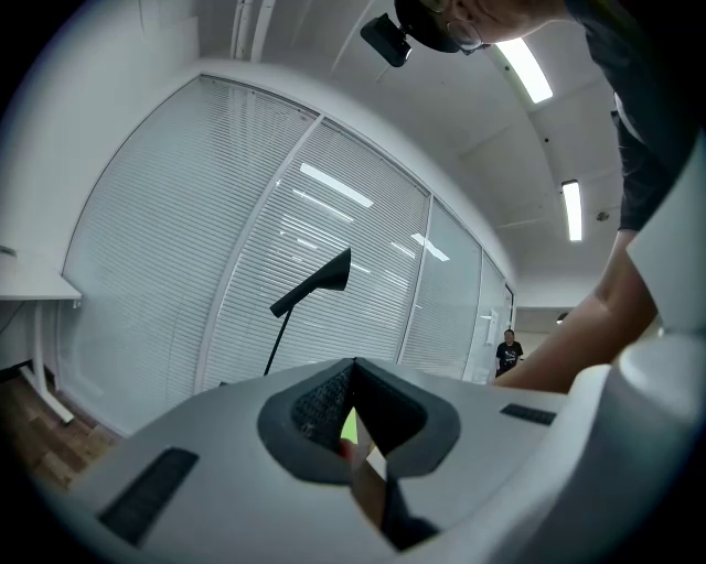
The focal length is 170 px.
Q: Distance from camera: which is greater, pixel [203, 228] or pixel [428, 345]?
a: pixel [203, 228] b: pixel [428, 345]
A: b
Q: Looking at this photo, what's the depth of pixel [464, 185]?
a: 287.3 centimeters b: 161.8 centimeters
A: b
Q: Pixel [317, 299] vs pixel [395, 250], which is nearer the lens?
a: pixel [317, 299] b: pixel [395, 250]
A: a
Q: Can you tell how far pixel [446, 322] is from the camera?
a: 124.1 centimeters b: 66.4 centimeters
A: a
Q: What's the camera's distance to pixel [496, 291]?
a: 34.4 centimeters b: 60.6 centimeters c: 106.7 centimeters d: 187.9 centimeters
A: d
